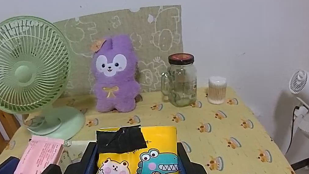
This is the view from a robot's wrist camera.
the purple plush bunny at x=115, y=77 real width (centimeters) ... 12.0
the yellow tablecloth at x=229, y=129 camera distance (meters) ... 0.417
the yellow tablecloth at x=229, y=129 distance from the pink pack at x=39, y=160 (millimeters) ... 416
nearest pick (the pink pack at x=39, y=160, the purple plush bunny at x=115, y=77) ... pink pack
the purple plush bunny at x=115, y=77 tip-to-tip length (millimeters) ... 223
